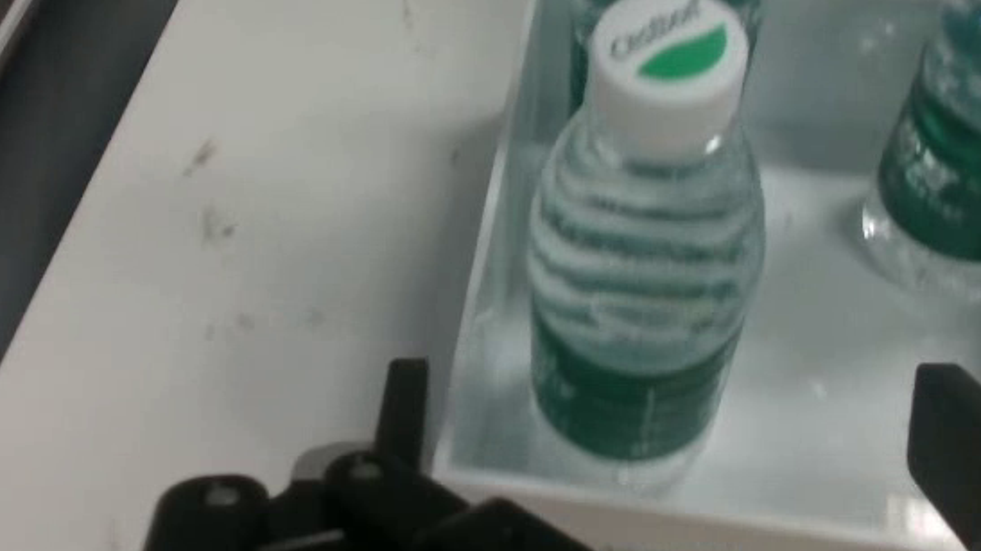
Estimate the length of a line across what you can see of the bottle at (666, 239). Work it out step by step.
Real span ≈ 5.9 cm
Edge pixels: (529, 239), (763, 239)
Span in pixels = 763 - 529 = 234 px
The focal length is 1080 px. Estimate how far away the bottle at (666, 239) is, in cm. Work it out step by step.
Depth = focal length * real span / span in pixels = 1080 * 5.9 / 234 = 27.2 cm
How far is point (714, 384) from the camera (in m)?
0.31
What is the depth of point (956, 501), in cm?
15.8
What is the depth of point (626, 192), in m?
0.26
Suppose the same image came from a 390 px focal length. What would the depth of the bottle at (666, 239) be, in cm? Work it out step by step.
Depth = focal length * real span / span in pixels = 390 * 5.9 / 234 = 9.8 cm
